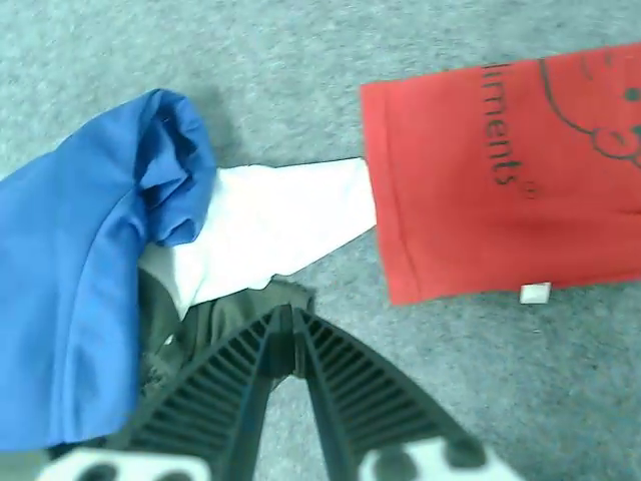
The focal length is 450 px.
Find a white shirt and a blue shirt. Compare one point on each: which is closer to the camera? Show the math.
White shirt: at (281, 221), depth ≈ 29.2 cm
Blue shirt: at (81, 261), depth ≈ 23.6 cm
Compare the depths: 23.6 < 29.2
Answer: blue shirt
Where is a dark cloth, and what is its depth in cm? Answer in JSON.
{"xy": [215, 312], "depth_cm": 28.8}
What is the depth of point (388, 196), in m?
0.29
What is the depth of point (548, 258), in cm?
27.3
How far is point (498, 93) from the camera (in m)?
0.29
